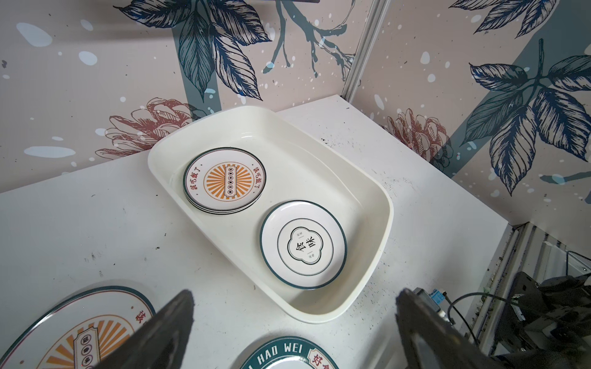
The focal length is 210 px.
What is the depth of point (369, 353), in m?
0.344
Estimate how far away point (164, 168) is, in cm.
43.5
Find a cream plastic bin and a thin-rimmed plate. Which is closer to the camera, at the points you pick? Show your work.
Cream plastic bin: at (310, 173), depth ≈ 55.6 cm
Thin-rimmed plate: at (81, 331), depth ≈ 29.6 cm
Compare the depths: 29.6 < 55.6
Answer: thin-rimmed plate
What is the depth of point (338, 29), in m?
0.690
